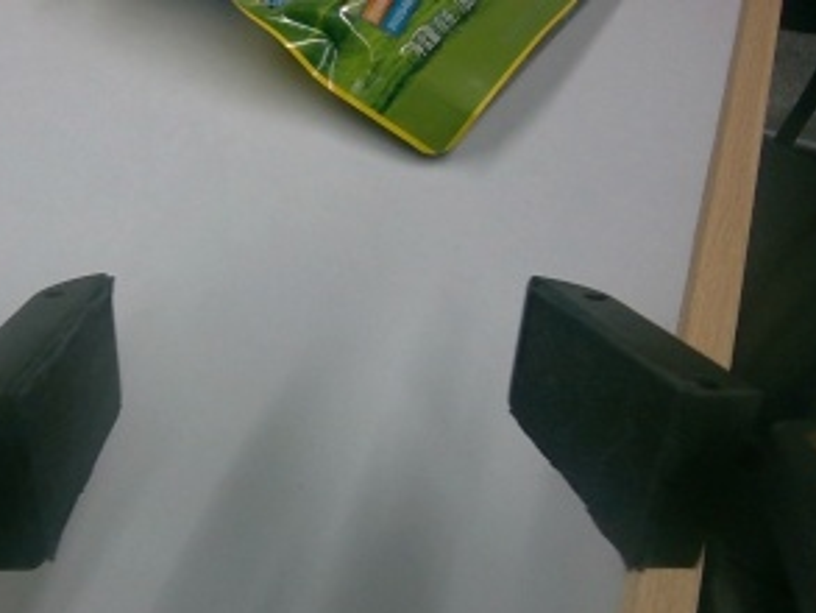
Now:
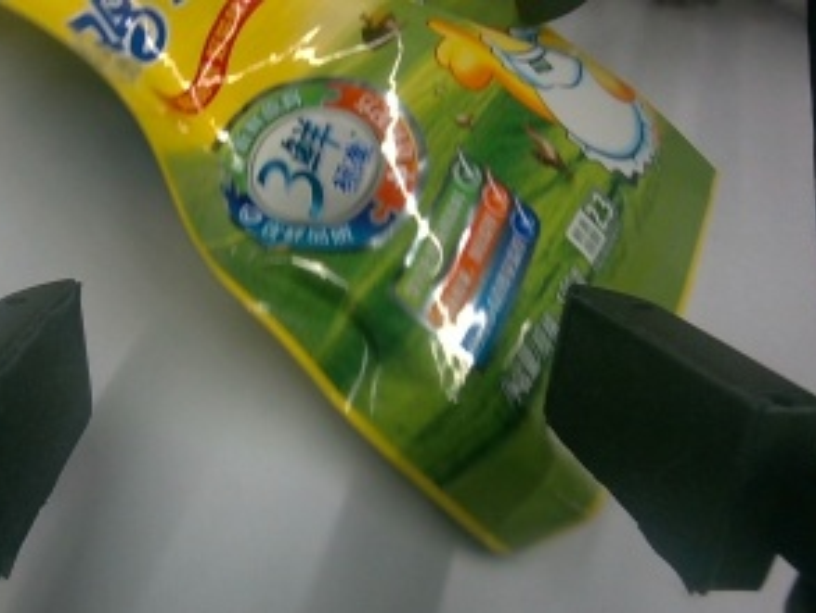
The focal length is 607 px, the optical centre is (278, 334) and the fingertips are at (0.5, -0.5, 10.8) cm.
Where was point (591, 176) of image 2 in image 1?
out of view
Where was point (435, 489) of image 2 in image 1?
[380, 116]
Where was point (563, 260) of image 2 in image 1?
out of view
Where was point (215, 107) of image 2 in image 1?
out of view
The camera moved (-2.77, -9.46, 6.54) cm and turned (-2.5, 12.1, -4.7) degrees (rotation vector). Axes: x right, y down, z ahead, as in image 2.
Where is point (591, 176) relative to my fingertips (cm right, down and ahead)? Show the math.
In image 1: out of view, so can't triangulate
Depth ≈ 12.5 cm
Right of the camera = (x − centre x) × depth ÷ focal length = (591 − 278) × 12.5 ÷ 607 = 6.4 cm
Down from the camera = (y − centre y) × depth ÷ focal length = (176 − 334) × 12.5 ÷ 607 = -3.3 cm
Offset = (right, down, depth) − fingertips = (6.4, -3.3, 12.5) − (0.5, -0.5, 10.8) = (5.9, -2.8, 1.7) cm
Between the fingers? no
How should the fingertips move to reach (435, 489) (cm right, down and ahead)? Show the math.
In image 1: (380, 116)
Lens distortion: small
Without the rotation = (380, 116) rotated by (2.5, -12.1, 4.7) degrees = (270, 93)
Parallax in y = 93 − 489 = -396 px
Pixels from centre = 93 − 334 = -241 px
Depth = (focal length × move down − pixels from centre × move ahead) ÷ parallax = (607 × (-9.46) − (-241) × 6.54) ÷ (-396) = (-5742.22 − (-1576.14)) ÷ (-396) = -4166.08 ÷ (-396) = 10.5 cm
Right of the camera = (x − centre x) × depth ÷ focal length = (435 − 278) × 10.5 ÷ 607 = 2.7 cm
Down from the camera = (y − centre y) × depth ÷ focal length = (489 − 334) × 10.5 ÷ 607 = 2.7 cm
Offset = (right, down, depth) − fingertips = (2.7, 2.7, 10.5) − (0.5, -0.5, 10.8) = (2.2, 3.2, -0.3) cm
Between the fingers? no
